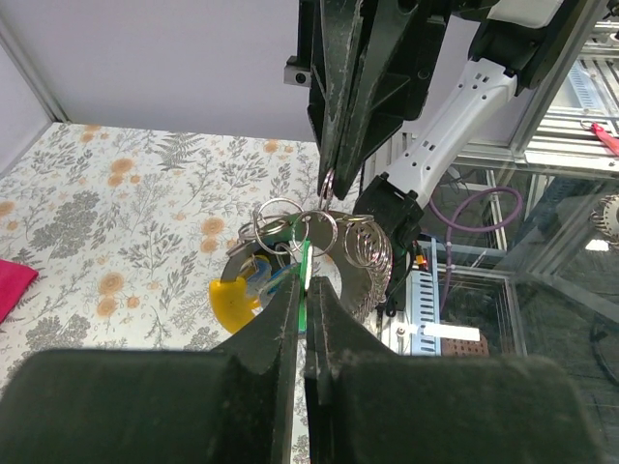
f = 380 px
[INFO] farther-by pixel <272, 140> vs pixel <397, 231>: 30 centimetres.
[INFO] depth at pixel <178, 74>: 76 centimetres.
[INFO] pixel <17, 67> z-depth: 78 centimetres.
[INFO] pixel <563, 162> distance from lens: 73 centimetres.
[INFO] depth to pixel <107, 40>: 72 centimetres.
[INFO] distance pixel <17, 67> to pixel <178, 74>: 34 centimetres.
